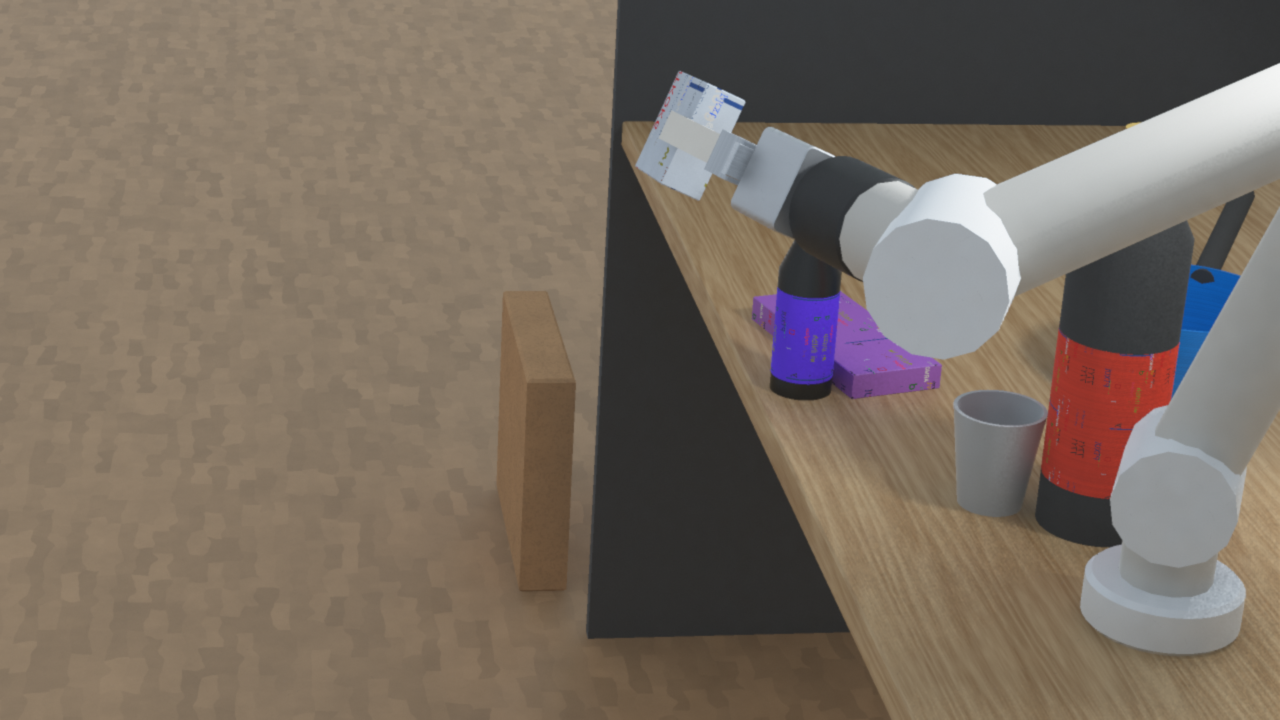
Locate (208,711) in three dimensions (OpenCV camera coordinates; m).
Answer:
(-0.503, 0.410, 2.788)

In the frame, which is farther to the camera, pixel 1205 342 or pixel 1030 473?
pixel 1030 473

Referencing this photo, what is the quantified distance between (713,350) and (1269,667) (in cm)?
131.4

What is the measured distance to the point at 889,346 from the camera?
2.07 metres

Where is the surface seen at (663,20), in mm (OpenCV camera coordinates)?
(27, -384, 2708)

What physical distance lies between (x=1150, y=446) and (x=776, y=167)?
329 millimetres

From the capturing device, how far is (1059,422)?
1769 millimetres

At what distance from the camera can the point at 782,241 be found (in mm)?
2386

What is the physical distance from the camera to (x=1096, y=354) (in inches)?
68.07

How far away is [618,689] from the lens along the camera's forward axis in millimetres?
2886

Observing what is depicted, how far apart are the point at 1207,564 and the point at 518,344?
1.58m

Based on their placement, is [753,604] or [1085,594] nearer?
[1085,594]

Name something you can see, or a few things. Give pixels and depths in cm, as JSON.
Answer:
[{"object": "box", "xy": [696, 109], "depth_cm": 161.9}, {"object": "cup", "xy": [995, 449], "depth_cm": 179.0}]

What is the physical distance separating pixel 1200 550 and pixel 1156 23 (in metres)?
1.32

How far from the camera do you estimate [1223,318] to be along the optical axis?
5.172 ft

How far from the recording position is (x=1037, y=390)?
2.06 meters

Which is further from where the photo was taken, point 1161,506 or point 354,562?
point 354,562

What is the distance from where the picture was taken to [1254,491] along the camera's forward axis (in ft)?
6.20
